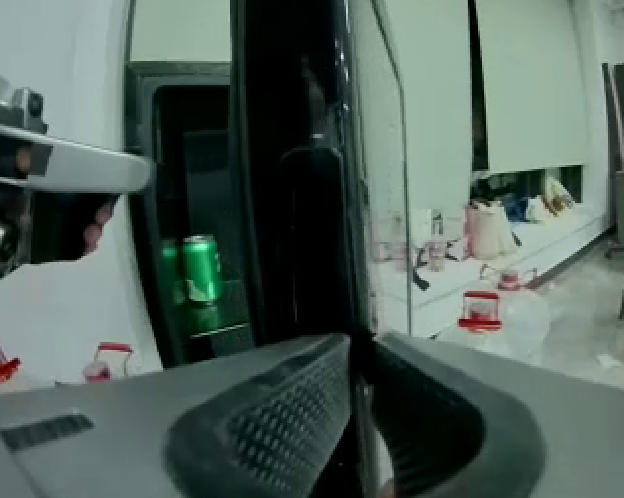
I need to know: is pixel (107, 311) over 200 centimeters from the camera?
No.
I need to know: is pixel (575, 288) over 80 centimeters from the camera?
Yes.
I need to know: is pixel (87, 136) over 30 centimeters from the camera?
Yes.
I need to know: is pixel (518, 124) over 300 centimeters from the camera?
No.
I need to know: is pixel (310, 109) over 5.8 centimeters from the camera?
Yes.
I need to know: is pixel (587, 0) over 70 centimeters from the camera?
Yes.
